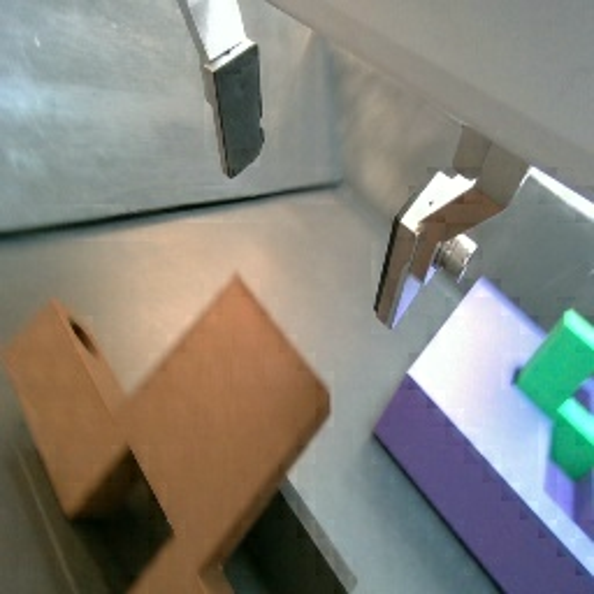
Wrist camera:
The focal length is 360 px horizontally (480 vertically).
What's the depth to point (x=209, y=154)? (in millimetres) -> 382 millimetres
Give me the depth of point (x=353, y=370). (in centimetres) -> 31.8 centimetres
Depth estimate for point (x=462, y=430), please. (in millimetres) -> 235 millimetres
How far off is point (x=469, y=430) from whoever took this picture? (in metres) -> 0.238 metres
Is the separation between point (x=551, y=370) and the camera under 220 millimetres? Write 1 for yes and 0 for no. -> 0
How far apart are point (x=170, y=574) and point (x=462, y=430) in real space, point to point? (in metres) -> 0.189 metres
